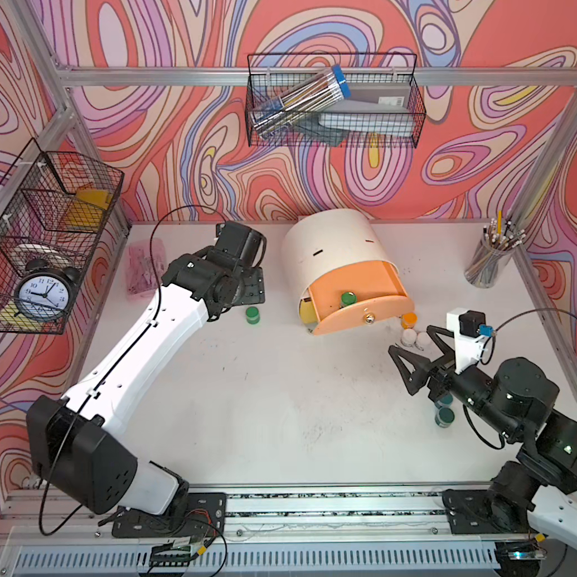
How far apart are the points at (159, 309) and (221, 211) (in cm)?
76.1
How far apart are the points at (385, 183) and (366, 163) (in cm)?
9.5
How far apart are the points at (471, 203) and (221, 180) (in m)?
0.743
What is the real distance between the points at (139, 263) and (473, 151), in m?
0.953
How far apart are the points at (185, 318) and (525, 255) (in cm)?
108.6
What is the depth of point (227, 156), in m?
1.093
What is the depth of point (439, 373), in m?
0.601
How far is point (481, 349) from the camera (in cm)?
59.4
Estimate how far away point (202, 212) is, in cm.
123.5
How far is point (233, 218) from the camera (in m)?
1.251
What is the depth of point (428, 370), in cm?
60.4
